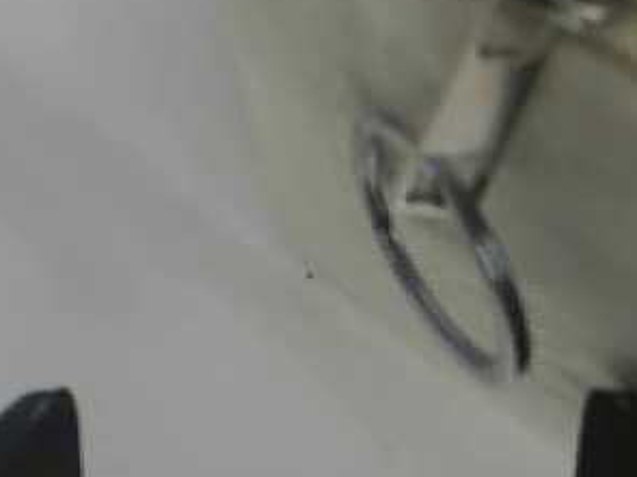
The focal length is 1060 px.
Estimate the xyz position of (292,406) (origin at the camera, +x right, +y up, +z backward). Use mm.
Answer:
(-4, -28, -180)

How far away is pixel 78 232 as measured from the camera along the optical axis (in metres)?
0.19

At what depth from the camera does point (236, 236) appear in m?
0.19

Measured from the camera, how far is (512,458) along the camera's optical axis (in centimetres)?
17.7

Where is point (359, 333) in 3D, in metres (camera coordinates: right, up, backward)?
(0.007, -0.016, -0.186)

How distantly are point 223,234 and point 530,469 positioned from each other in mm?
67

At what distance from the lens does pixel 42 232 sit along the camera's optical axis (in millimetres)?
194

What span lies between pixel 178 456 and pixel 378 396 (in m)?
0.04

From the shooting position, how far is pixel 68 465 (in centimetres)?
11.4

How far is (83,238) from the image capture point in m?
0.19

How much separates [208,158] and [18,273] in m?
0.04

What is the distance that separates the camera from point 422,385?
18.3 centimetres

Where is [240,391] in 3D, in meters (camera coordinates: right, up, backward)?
(-0.013, -0.026, -0.181)

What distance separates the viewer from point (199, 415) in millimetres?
180

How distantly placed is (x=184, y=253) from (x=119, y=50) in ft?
0.15

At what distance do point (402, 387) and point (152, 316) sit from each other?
45 millimetres

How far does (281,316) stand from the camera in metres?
0.19
